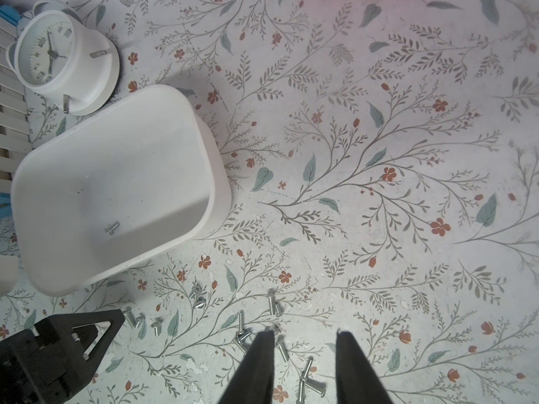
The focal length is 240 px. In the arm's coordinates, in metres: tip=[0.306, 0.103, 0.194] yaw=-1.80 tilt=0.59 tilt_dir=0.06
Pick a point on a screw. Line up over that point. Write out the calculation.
Screw: pixel (300, 389)
Where the gripper would land: (334, 274)
Error right in the image ≈ -0.038 m
Error up in the image ≈ -0.119 m
Image right, in the arm's axes = (cos(yaw), sin(yaw)) = (cos(-1.80), sin(-1.80)) = (-0.227, -0.974)
Image up, in the arm's axes = (-sin(yaw), cos(yaw)) = (0.974, -0.227)
Move = error right · image right + error up · image up = -0.038 · (-0.227, -0.974) + (-0.119) · (0.974, -0.227) = (-0.107, 0.064) m
New position = tip + move = (0.306, 0.103) + (-0.107, 0.064) = (0.199, 0.167) m
Distance to move = √((-0.107)² + 0.064²) = 0.125 m
Already lined up (within 0.02 m)? 0.125 ≥ 0.02, so no
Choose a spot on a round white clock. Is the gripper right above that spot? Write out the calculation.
Round white clock: pixel (62, 58)
Where the gripper would land: (334, 274)
Error right in the image ≈ -0.341 m
Error up in the image ≈ 0.249 m
Image right, in the arm's axes = (cos(yaw), sin(yaw)) = (cos(-1.80), sin(-1.80)) = (-0.227, -0.974)
Image up, in the arm's axes = (-sin(yaw), cos(yaw)) = (0.974, -0.227)
Move = error right · image right + error up · image up = -0.341 · (-0.227, -0.974) + 0.249 · (0.974, -0.227) = (0.320, 0.276) m
New position = tip + move = (0.306, 0.103) + (0.320, 0.276) = (0.626, 0.379) m
Distance to move = √(0.320² + 0.276²) = 0.423 m
Lined up (within 0.02 m)? 0.423 ≥ 0.02, so no
